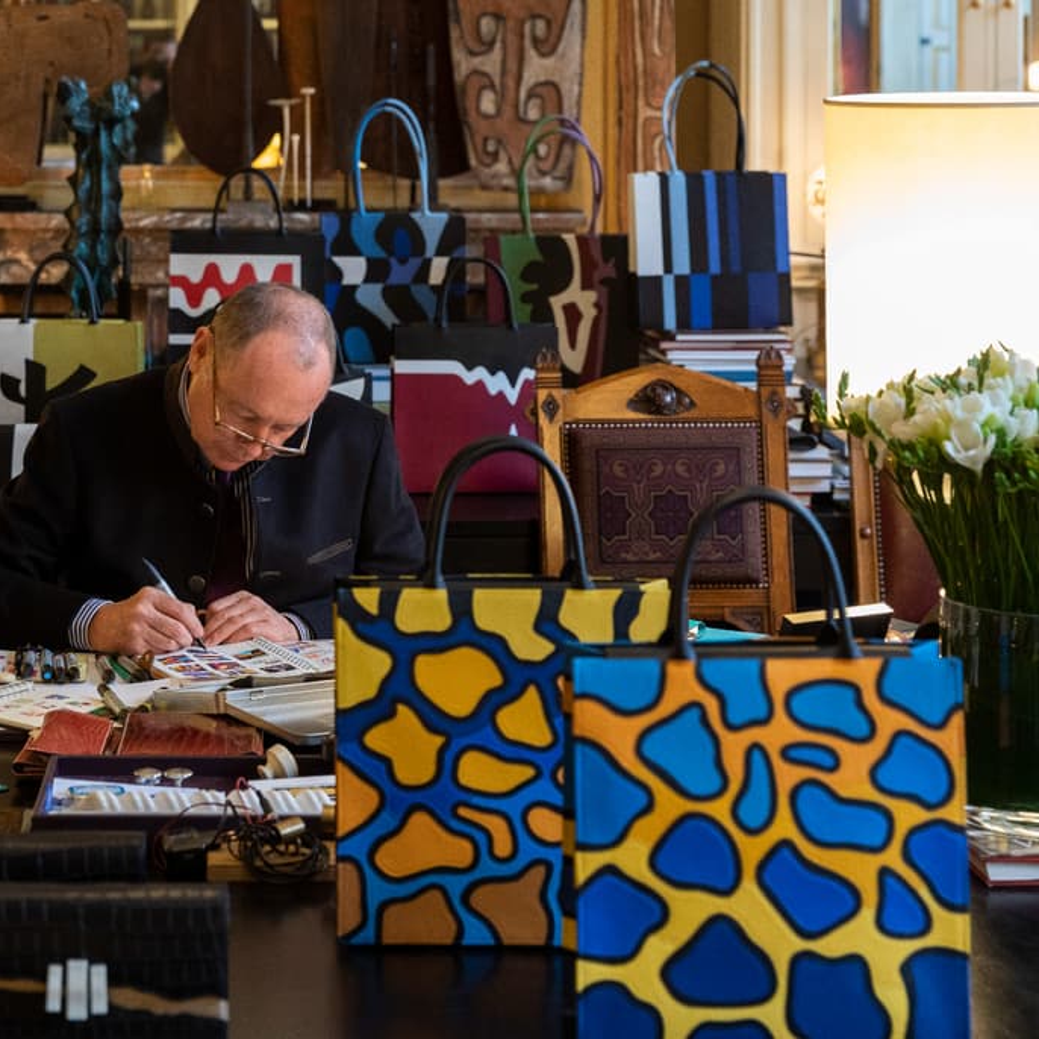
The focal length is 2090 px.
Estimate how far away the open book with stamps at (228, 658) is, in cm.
229.7
